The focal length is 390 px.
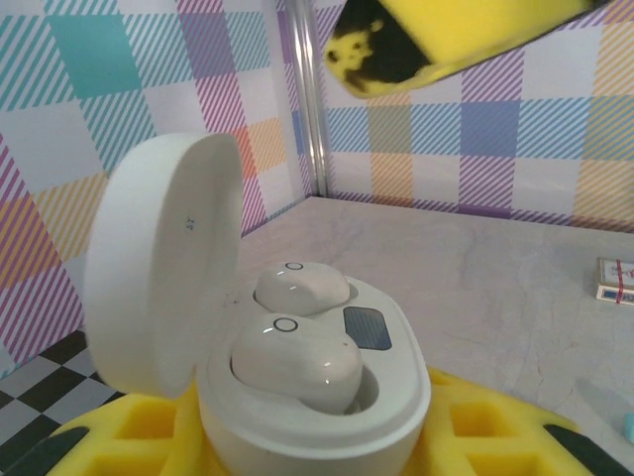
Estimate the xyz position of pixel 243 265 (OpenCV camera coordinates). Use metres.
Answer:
(-0.100, 0.038, 0.570)

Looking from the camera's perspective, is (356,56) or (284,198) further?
(284,198)

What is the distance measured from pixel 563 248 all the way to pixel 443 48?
50.0 centimetres

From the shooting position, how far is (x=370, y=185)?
803 millimetres

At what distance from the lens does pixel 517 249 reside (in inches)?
19.99

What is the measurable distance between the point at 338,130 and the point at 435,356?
1.805 feet

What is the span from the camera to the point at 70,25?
442 mm

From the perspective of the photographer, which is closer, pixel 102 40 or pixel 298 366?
pixel 298 366

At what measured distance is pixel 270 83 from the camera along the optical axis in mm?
715

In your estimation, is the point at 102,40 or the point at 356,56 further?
the point at 102,40

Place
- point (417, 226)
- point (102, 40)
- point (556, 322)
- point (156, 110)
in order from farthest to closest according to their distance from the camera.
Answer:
point (417, 226) → point (156, 110) → point (102, 40) → point (556, 322)

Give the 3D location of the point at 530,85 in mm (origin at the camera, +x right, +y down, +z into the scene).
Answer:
(323, -226, 569)

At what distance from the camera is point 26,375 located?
343 millimetres

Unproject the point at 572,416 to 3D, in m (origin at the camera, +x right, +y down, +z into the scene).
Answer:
(0.192, 0.130, 0.283)

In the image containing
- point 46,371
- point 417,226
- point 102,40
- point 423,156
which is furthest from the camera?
point 423,156

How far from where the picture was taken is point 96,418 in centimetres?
6.2

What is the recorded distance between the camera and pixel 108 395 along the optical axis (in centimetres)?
30.7

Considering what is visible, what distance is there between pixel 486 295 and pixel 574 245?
169 mm

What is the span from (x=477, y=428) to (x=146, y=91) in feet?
1.88

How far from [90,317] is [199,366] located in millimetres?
20

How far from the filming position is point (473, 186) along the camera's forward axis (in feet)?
2.23

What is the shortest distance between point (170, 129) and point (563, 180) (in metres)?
0.60

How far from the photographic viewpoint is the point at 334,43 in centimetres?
9.4
